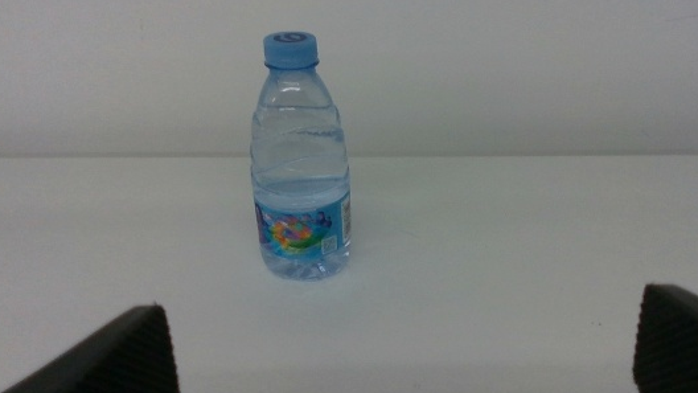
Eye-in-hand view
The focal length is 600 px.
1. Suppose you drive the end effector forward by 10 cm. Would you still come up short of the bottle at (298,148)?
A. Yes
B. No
A
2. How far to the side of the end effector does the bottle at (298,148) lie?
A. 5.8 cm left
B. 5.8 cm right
A
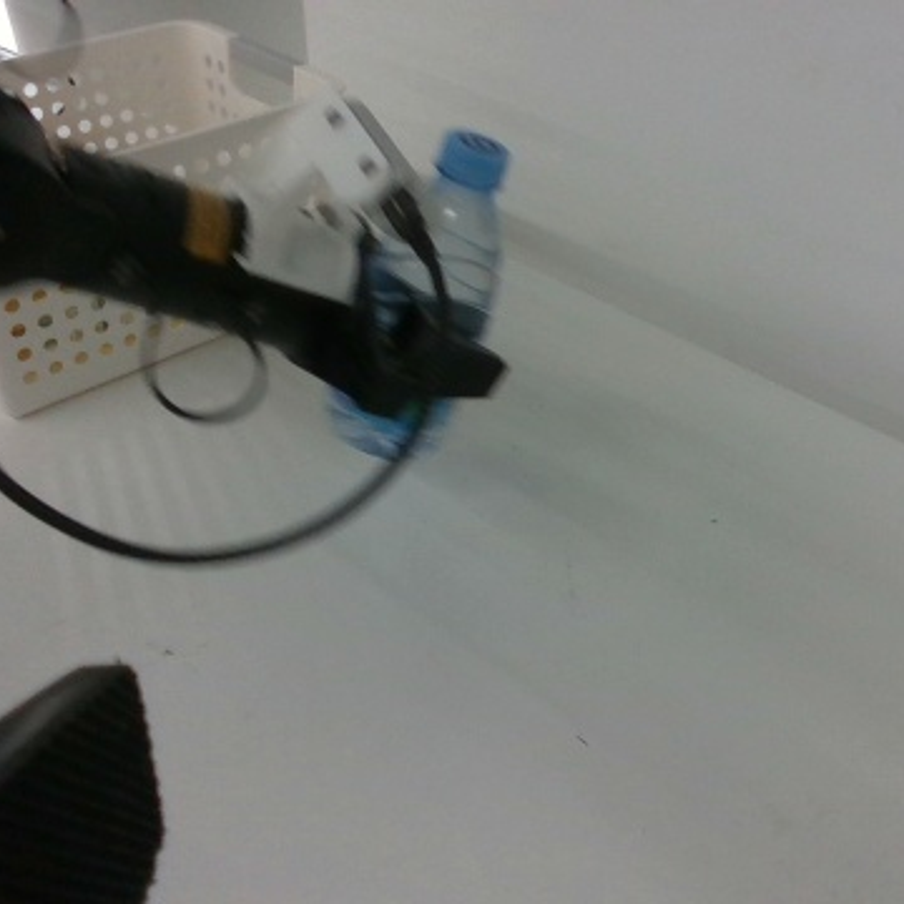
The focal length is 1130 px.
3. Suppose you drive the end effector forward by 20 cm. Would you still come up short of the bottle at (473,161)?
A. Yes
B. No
A
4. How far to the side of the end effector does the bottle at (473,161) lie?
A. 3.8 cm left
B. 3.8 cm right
A
